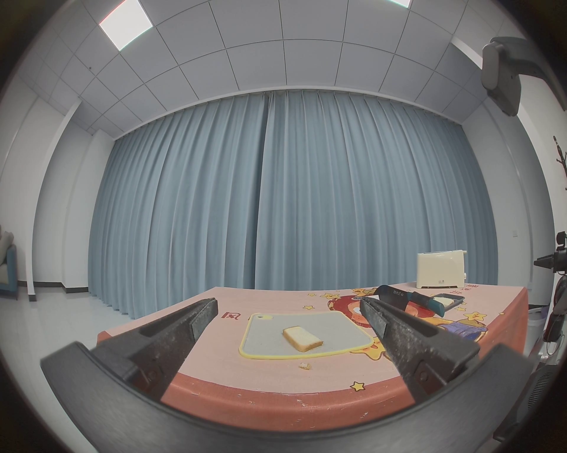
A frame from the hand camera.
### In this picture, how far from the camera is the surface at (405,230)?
Approx. 1.17 metres

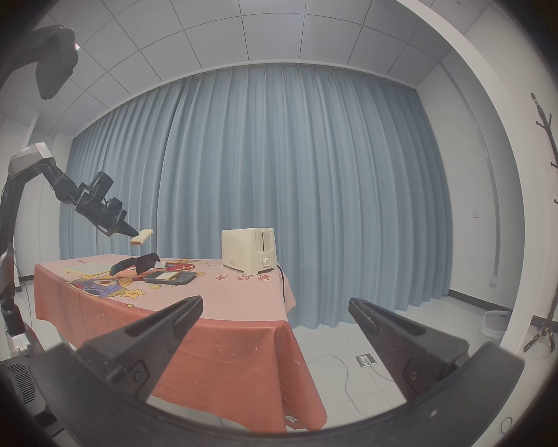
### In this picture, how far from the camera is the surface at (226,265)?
Approx. 0.62 metres

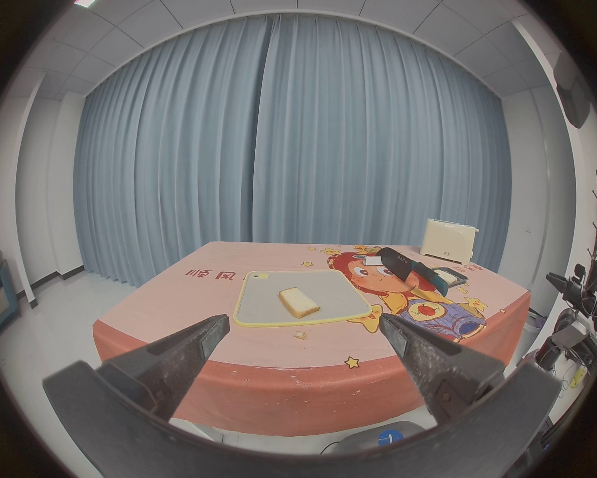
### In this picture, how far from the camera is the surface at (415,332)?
Approx. 0.06 metres

